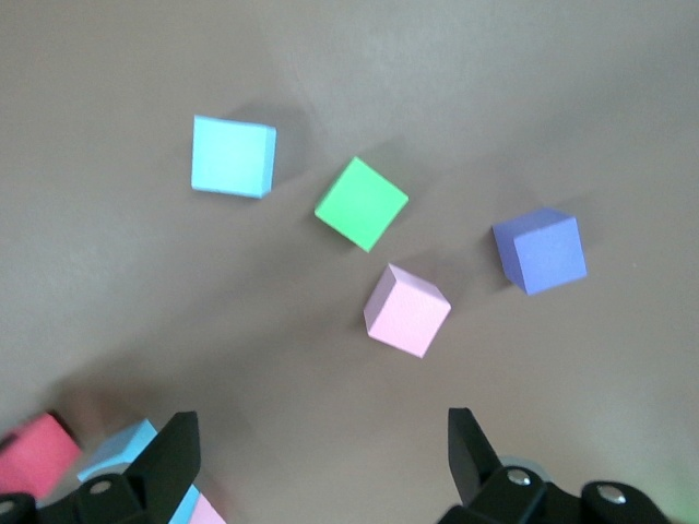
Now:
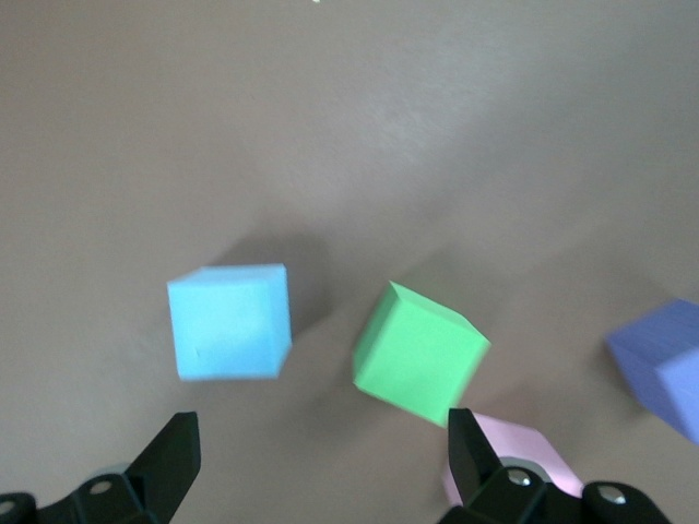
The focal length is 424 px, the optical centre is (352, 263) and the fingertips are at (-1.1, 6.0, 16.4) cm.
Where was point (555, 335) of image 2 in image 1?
[459, 219]
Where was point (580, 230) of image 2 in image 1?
[490, 146]
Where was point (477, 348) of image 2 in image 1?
[401, 204]
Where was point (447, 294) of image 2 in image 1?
[390, 172]
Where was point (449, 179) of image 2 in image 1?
[407, 89]
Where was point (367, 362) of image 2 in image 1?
[325, 199]
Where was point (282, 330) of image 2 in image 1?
[268, 170]
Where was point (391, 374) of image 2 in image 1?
[340, 212]
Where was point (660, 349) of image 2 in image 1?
[521, 230]
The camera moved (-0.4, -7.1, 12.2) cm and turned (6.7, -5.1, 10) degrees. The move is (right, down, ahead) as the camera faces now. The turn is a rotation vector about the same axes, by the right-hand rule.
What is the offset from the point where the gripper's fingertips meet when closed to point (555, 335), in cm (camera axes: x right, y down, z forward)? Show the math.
Match in image 1: (459, 219)
Lens distortion: small
Corrected for the turn = (459, 219) rotated by (-6.7, 5.1, -10) degrees = (494, 246)
Disparity in y = 246 - 335 = -89 px
Pixels from centre = 246 - 263 = -17 px
Depth = (focal length * move down - pixels from centre * move ahead) / disparity = (424 * (-7.1) - (-17) * 12.2) / (-89) = (-3010.4 - (-207.4)) / (-89) = -2803 / (-89) = 31.5 cm
Right of the camera = (x - centre x) * depth / focal length = (555 - 352) * 31.5 / 424 = 15.1 cm
Down from the camera = (y - centre y) * depth / focal length = (335 - 263) * 31.5 / 424 = 5.3 cm
From the fingertips = (right, down, depth) - fingertips = (15.1, 5.3, 31.5) - (-1.1, 6.0, 16.4) = (16.2, -0.7, 15.1) cm
If I closed now, would that point be between the fingertips? no
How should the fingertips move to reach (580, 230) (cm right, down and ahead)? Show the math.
Match in image 1: (490, 146)
Lens distortion: small
Corrected for the turn = (490, 146) rotated by (-6.7, 5.1, -10) degrees = (510, 170)
Disparity in x = 510 - 580 = -70 px
Pixels from centre = 510 - 352 = 158 px
Depth = (focal length * move right - pixels from centre * move ahead) / disparity = (424 * (-0.4) - 158 * 12.2) / (-70) = (-169.6 - 1927.6) / (-70) = -2097.2 / (-70) = 30.0 cm
Right of the camera ~ 16.3 cm
Down from the camera ~ -2.3 cm
From the fingertips = (right, down, depth) - fingertips = (16.3, -2.3, 30.0) - (-1.1, 6.0, 16.4) = (17.4, -8.3, 13.6) cm
If I closed now, would that point be between the fingertips? no
